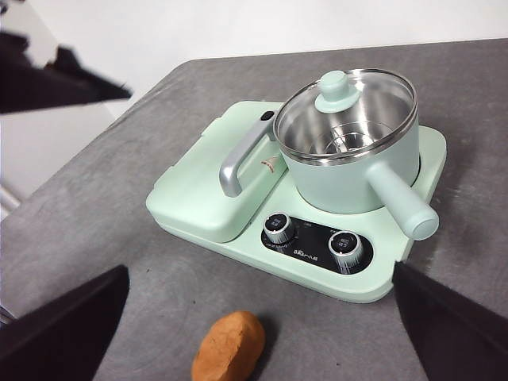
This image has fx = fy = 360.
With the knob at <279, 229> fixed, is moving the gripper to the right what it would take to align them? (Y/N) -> Y
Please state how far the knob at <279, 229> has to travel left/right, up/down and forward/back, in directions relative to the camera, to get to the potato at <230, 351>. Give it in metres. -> 0.052 meters to the left / 0.115 meters down / 0.052 meters back
